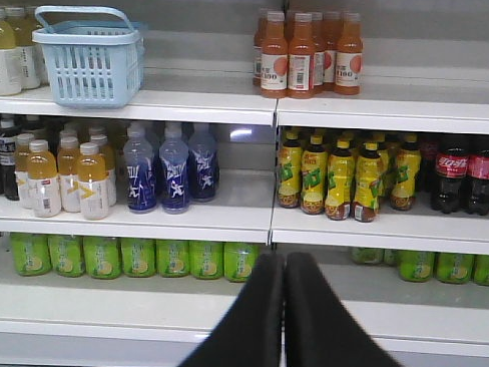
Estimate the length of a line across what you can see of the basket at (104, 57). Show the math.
Physical size ≈ 20.7 cm
Endpoints: (44, 57), (142, 57)
Size in the image = 142 - 44 = 98 px
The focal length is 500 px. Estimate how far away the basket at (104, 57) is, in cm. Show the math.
Distance from the camera = focal length * physical size / size in the image = 500 * 20.7 / 98 = 105.6 cm
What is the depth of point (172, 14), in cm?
136.3
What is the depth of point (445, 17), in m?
1.333
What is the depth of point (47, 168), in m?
1.178
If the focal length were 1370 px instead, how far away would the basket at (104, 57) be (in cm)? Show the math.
Distance from the camera = focal length * physical size / size in the image = 1370 * 20.7 / 98 = 289.4 cm
